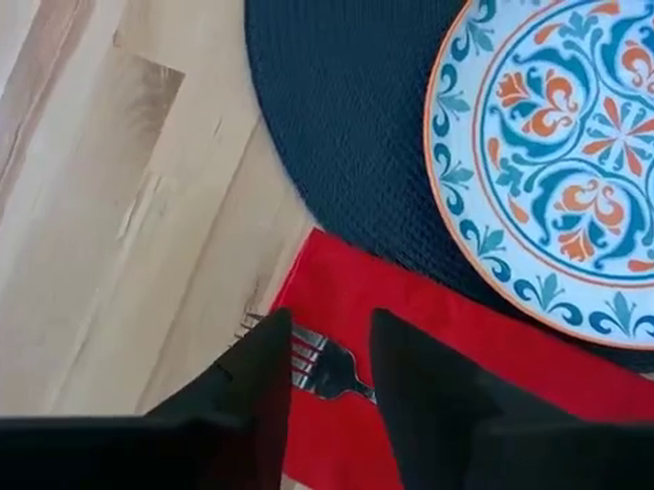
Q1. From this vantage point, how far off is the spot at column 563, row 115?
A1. The spot at column 563, row 115 sits about 23.2 cm away.

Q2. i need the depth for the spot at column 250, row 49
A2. About 23.7 cm.

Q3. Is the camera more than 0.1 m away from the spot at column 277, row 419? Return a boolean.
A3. false

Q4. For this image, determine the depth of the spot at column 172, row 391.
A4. Looks like 22.5 cm.

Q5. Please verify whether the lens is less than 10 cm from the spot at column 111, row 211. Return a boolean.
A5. false

